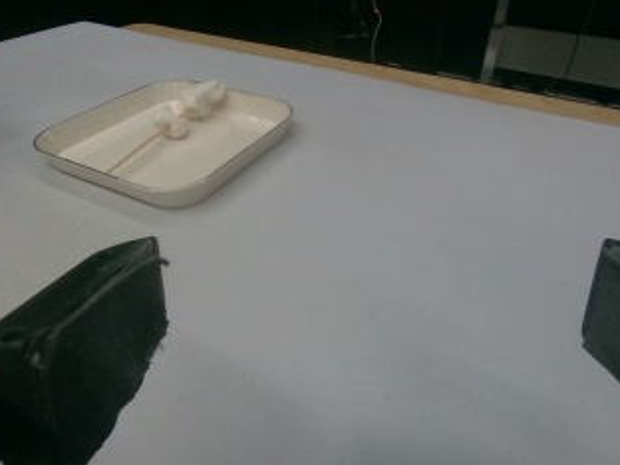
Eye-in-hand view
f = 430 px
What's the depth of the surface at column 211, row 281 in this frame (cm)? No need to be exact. 23
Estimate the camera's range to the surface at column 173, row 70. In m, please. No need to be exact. 0.48
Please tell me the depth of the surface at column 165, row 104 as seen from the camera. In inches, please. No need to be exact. 15
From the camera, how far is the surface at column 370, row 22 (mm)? 1788
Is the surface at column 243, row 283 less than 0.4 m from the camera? Yes.
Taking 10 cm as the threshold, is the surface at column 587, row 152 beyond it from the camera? Yes.
